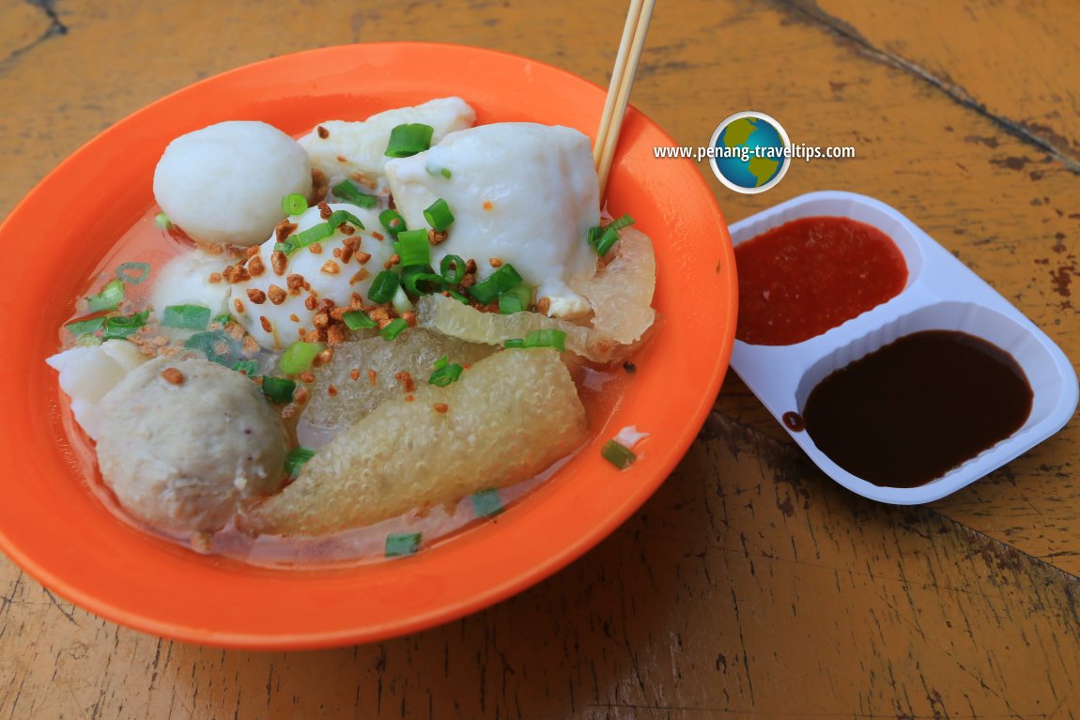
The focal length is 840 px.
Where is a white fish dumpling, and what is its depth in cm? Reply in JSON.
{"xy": [510, 203], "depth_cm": 20.5}
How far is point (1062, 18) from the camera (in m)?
0.317
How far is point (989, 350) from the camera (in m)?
0.239
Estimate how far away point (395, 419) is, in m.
0.183
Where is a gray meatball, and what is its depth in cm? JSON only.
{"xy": [188, 444], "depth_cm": 17.4}
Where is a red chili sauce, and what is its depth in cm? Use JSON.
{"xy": [813, 278], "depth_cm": 25.4}
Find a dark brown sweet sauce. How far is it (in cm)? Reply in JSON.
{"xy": [917, 408], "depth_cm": 22.8}
